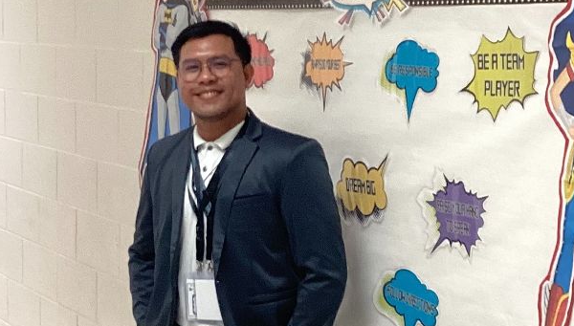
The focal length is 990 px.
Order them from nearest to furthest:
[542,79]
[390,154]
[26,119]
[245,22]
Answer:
[542,79] → [390,154] → [245,22] → [26,119]

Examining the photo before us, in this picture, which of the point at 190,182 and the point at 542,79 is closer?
the point at 542,79

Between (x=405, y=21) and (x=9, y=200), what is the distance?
2394 mm

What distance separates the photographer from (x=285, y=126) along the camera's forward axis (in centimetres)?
253

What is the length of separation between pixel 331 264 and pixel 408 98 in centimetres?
39

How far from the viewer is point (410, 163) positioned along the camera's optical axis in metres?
2.16

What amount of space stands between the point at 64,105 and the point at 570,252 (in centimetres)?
221

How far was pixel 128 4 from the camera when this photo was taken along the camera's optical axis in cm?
316

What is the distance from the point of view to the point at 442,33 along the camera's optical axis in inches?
81.1

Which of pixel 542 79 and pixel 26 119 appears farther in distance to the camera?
pixel 26 119

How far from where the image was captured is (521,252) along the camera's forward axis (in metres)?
1.92

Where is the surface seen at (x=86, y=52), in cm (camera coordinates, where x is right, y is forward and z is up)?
(-69, 340, 38)

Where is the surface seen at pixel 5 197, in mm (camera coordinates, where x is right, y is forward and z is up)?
(-1174, 4067, -143)

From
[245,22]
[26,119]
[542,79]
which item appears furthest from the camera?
[26,119]

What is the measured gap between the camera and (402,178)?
86.2 inches

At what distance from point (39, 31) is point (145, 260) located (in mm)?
1467

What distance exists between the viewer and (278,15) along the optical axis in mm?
2511

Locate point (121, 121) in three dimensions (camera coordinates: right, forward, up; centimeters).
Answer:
(-55, 324, 14)

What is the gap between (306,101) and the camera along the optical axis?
8.05ft

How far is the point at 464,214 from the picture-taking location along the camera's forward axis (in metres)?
2.04

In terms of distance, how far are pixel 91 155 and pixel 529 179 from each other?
1.92m

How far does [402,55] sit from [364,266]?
51 cm
